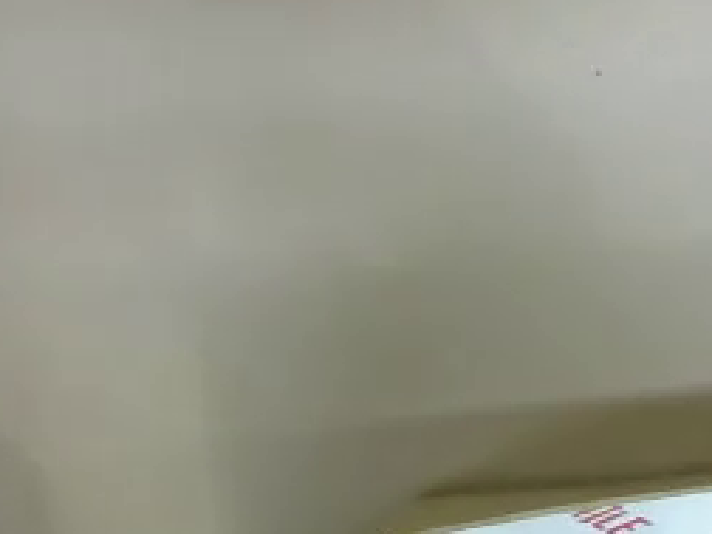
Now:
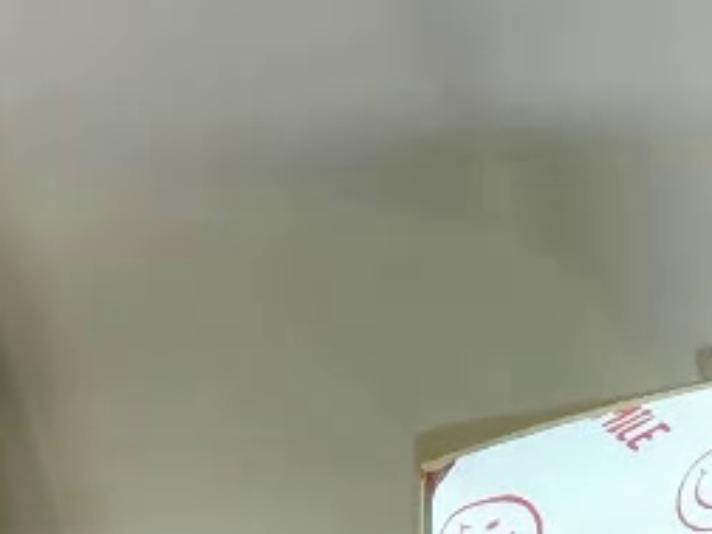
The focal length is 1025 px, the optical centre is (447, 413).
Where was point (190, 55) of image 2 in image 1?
out of view
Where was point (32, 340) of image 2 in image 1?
out of view
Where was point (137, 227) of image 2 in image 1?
out of view
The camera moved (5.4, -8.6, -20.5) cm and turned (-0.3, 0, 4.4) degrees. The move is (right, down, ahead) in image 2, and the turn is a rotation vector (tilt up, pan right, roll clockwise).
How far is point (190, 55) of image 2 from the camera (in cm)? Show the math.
Match in image 1: out of view, so can't triangulate
Estimated depth ≈ 29.6 cm
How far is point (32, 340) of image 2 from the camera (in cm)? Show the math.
Match in image 1: out of view, so can't triangulate
Estimated depth ≈ 32.2 cm
